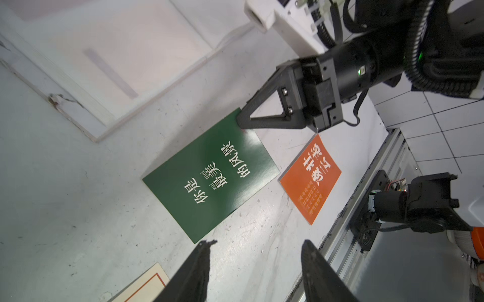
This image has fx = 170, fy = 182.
Q1. Need depth of the green card at (204, 183) from the camera.
A. 61.9cm B. 35.8cm C. 20.7cm
A1. C.

Q2. What forward distance along the gripper's pointing direction separates the fingertips from the orange card at (308, 180)?
A. 9.5cm B. 43.1cm C. 20.2cm
A2. C.

Q3. Which direction, left or right, aligns the end effector with the orange card at (308, 180)?
A. right B. left
A3. A.

Q4. lateral delta fingertips to the green card at (204, 183)
A. left 5.6cm B. right 5.6cm
A4. A.

